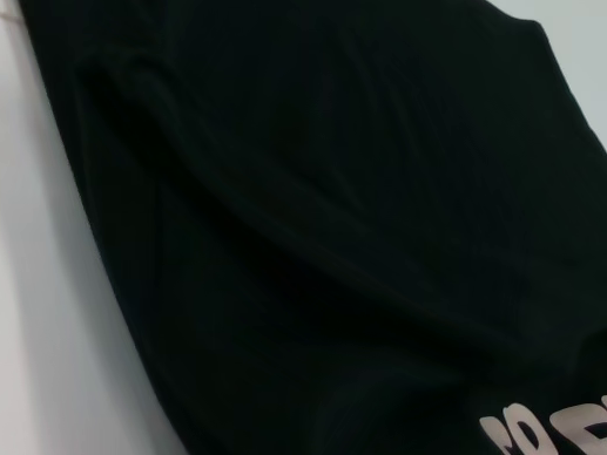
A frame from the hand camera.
- Which is the more distant of the spot at pixel [119, 245] and the black shirt at [345, 235]?
a) the spot at pixel [119, 245]
b) the black shirt at [345, 235]
- b
- Which has the larger distance to the camera, the spot at pixel [595, 128] or the lettering at [604, 449]?
a) the lettering at [604, 449]
b) the spot at pixel [595, 128]
- b
- Now determine: the spot at pixel [395, 360] or the spot at pixel [573, 137], which is farther from the camera?
a) the spot at pixel [395, 360]
b) the spot at pixel [573, 137]
- b
- Does the spot at pixel [209, 287] fall at a range of less than 10 cm from the camera?
a) No
b) Yes
- a
- How far is the spot at pixel [187, 137] from where the picture was taken?
a) 61.3 cm
b) 40.2 cm
c) 17.3 cm
d) 26.4 cm
- d
- How far away does the spot at pixel [575, 427] sit from the point where this was shot?
a) 7.1 cm
b) 15.2 cm
c) 32.5 cm
- c
- Give an estimate of the distance between the lettering at [604, 449] and the black shirt at [345, 235].
a) 15.3 cm
b) 39.6 cm
c) 24.6 cm
- a
